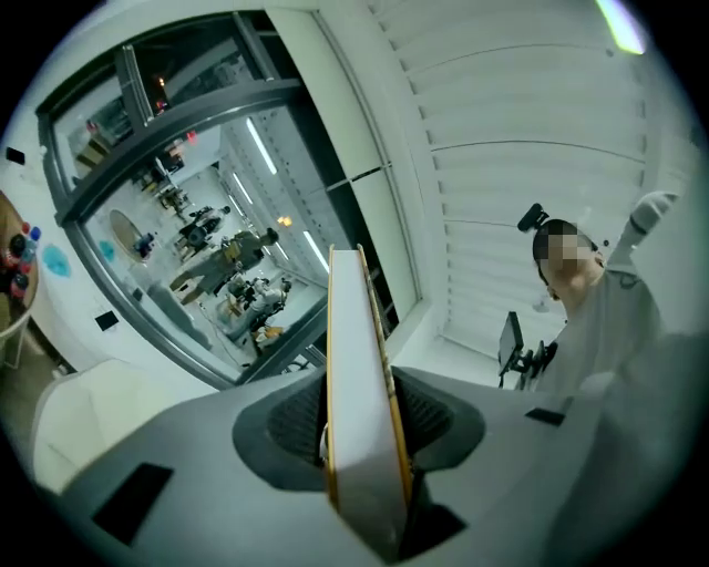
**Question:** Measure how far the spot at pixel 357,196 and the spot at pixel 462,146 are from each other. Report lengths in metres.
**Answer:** 1.013 metres

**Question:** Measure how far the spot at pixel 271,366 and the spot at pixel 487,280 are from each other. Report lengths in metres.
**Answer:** 2.350 metres

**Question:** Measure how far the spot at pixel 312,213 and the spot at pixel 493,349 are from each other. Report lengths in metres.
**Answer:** 4.146 metres

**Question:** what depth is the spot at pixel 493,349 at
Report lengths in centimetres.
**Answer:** 209.0 centimetres

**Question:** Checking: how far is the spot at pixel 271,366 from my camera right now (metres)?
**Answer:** 1.131 metres

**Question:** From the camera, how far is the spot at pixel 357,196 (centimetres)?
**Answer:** 118.6 centimetres

